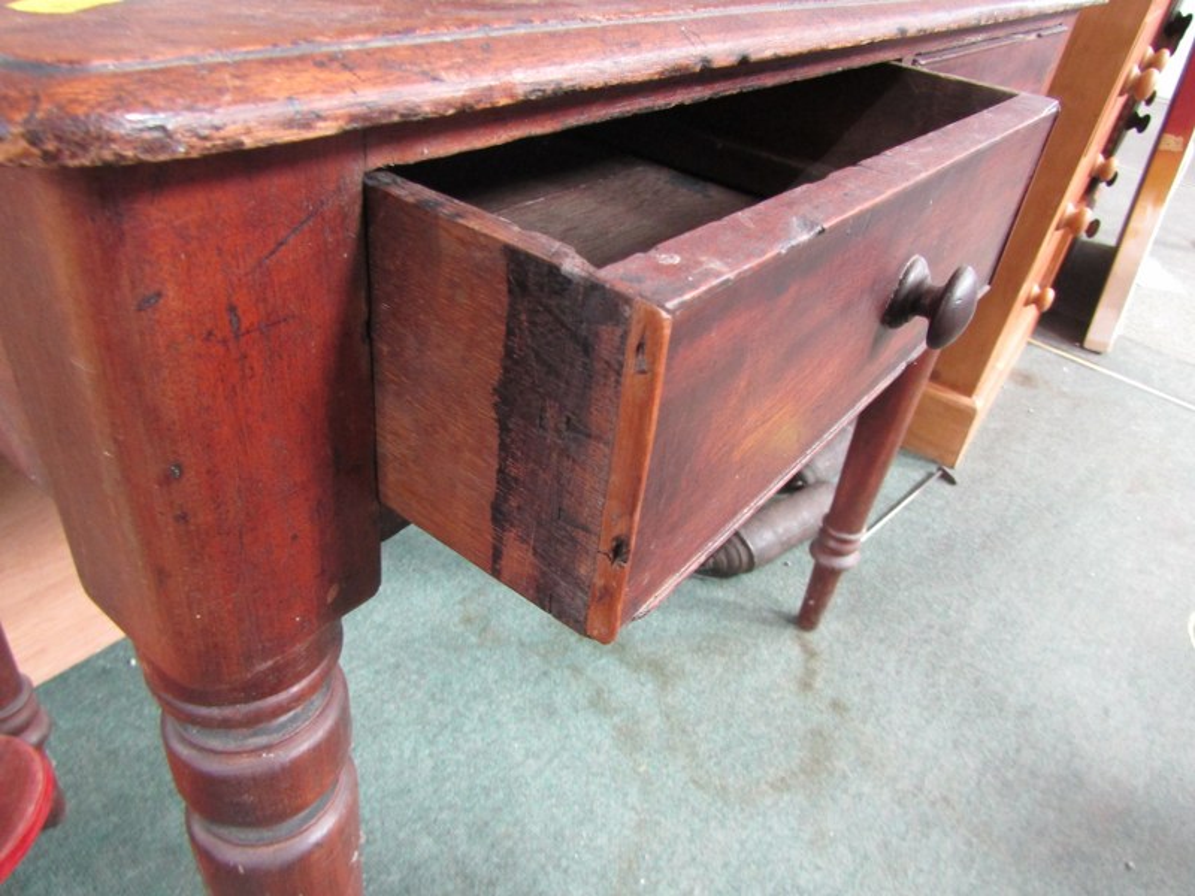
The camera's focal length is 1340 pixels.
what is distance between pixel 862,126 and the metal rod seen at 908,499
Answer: 31.3 inches
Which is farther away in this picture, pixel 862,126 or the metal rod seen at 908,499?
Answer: the metal rod seen at 908,499
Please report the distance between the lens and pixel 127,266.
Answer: 20.0 inches
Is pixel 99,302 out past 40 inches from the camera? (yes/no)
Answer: no
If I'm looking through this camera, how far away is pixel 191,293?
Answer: 20.8 inches
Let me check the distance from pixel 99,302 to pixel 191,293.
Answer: 1.4 inches
